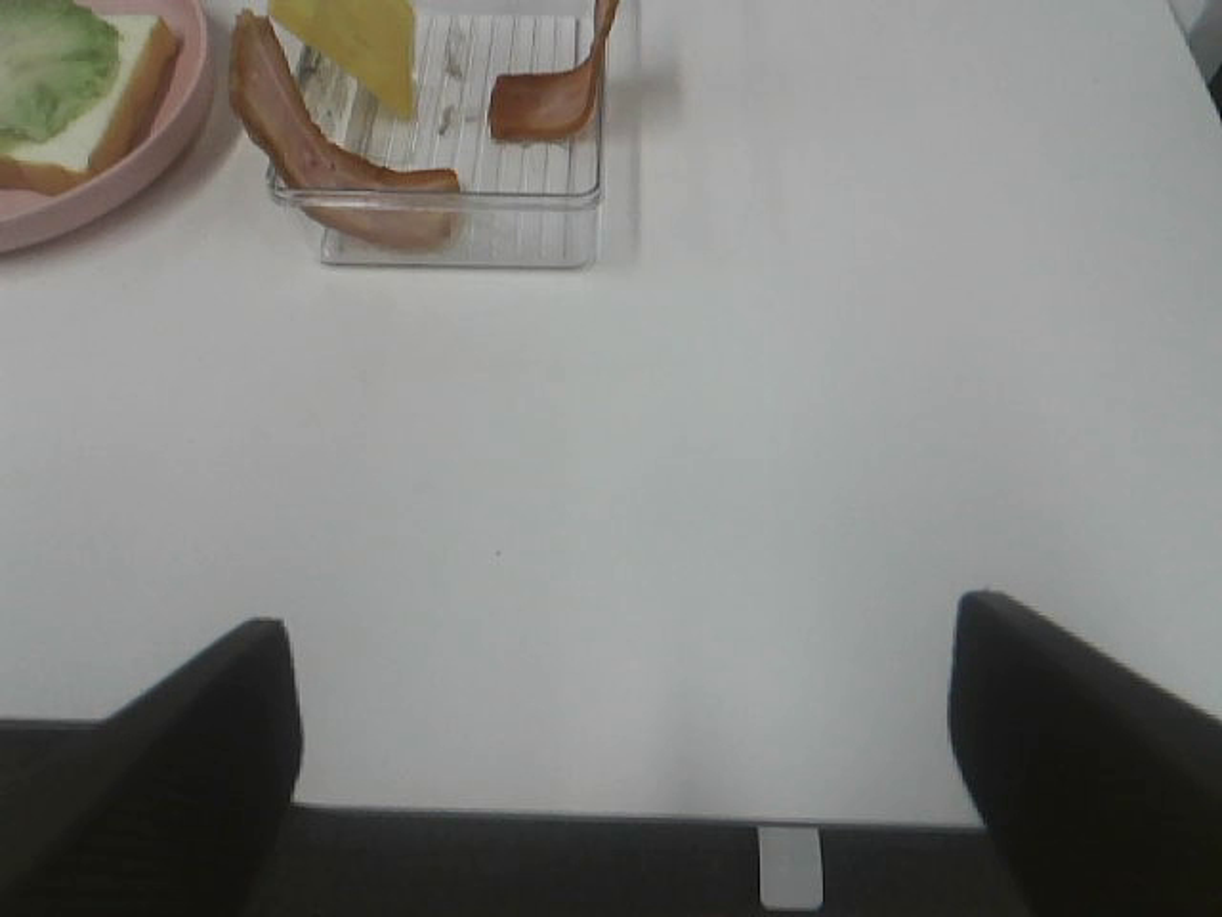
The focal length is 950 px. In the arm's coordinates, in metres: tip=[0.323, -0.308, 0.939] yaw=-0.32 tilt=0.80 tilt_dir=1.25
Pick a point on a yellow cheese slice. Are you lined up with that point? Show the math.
Yellow cheese slice: at (367, 37)
Where the gripper would land if lowered straight down: (590, 788)
Error right in the picture ≈ -0.104 m
Error up in the picture ≈ 0.325 m
Picture right, in the arm's axes = (cos(yaw), sin(yaw)) = (cos(-0.32), sin(-0.32)) = (0.949, -0.315)
Picture up, in the arm's axes = (-sin(yaw), cos(yaw)) = (0.315, 0.949)
Move = error right × picture right + error up × picture up = -0.104 × (0.949, -0.315) + 0.325 × (0.315, 0.949) = (0.004, 0.341) m
New position = tip + move = (0.323, -0.308) + (0.004, 0.341) = (0.327, 0.033) m
Length of the move = √(0.004² + 0.341²) = 0.341 m
Lined up (within 0.02 m)? 0.341 ≥ 0.02, so no
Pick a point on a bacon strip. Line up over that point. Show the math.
Bacon strip: at (264, 96)
Where the gripper would land if lowered straight down: (590, 788)
Error right in the picture ≈ -0.125 m
Error up in the picture ≈ 0.242 m
Picture right, in the arm's axes = (cos(yaw), sin(yaw)) = (cos(-0.32), sin(-0.32)) = (0.949, -0.315)
Picture up, in the arm's axes = (-sin(yaw), cos(yaw)) = (0.315, 0.949)
Move = error right × picture right + error up × picture up = -0.125 × (0.949, -0.315) + 0.242 × (0.315, 0.949) = (-0.042, 0.269) m
New position = tip + move = (0.323, -0.308) + (-0.042, 0.269) = (0.281, -0.039) m
Length of the move = √((-0.042)² + 0.269²) = 0.272 m
Lined up before the move (within 0.02 m)? 0.272 ≥ 0.02, so no
